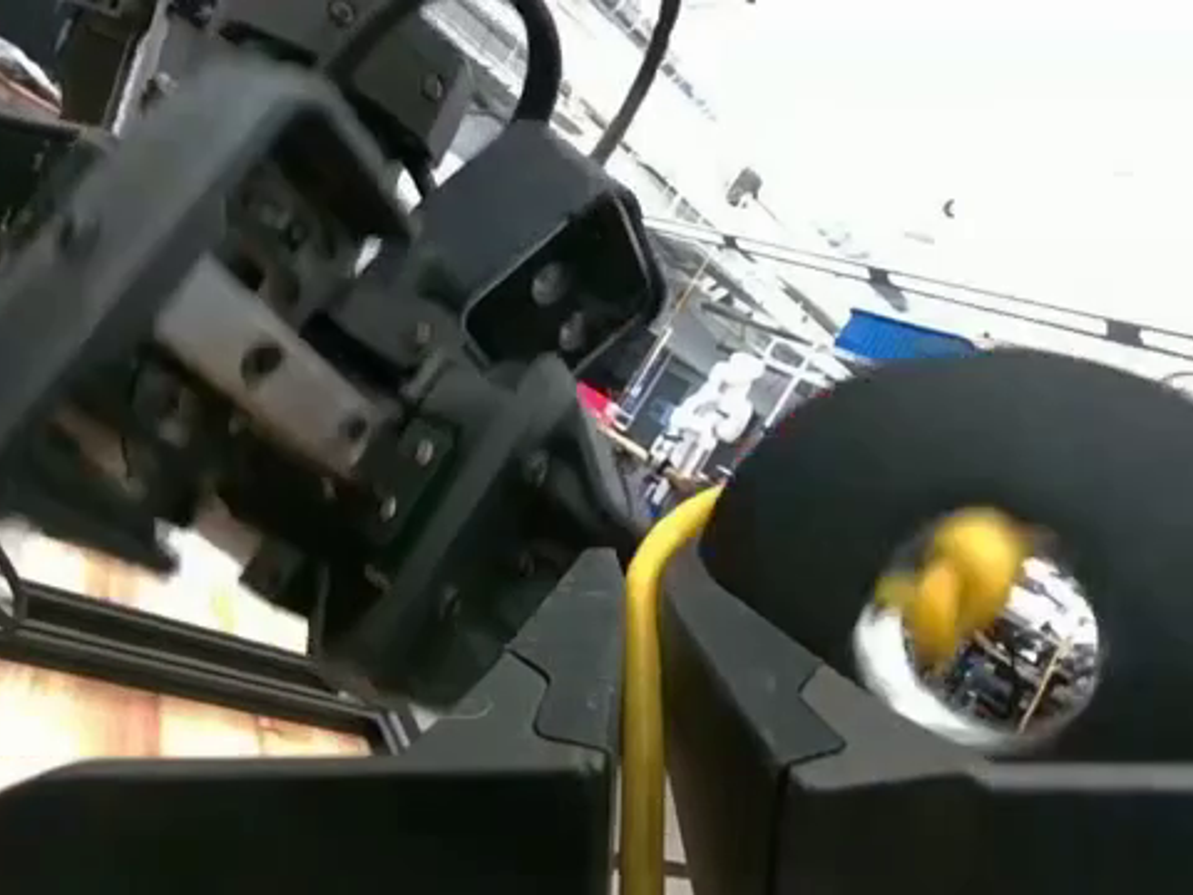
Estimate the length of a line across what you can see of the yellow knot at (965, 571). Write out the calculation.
Physical size ≈ 1.8 cm
Edges: (908, 627), (1016, 524)
Size in pixels = sqrt((1016 - 908)^2 + (627 - 524)^2) = 149 px
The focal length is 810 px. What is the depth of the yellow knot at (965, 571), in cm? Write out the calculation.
Distance from the camera = focal length * physical size / size in pixels = 810 * 1.8 / 149 = 9.8 cm
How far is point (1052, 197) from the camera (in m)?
3.889
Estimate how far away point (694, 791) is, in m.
0.081
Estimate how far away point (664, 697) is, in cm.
9.1
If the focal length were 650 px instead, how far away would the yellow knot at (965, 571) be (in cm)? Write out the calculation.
Distance from the camera = focal length * physical size / size in pixels = 650 * 1.8 / 149 = 7.9 cm
